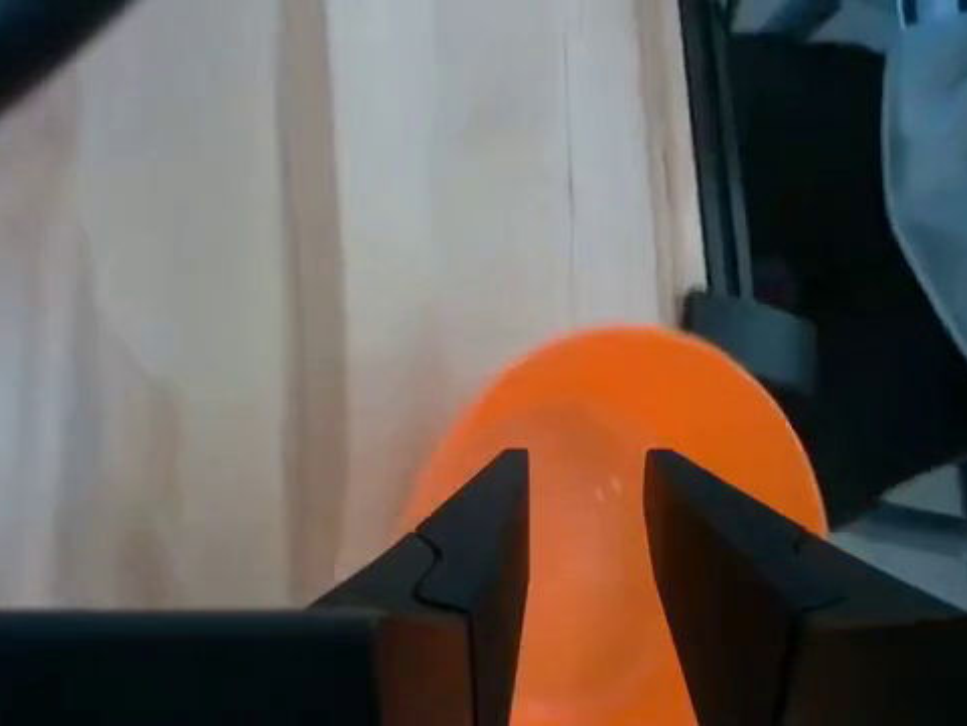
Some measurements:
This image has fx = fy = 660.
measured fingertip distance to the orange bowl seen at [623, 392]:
7.8 centimetres
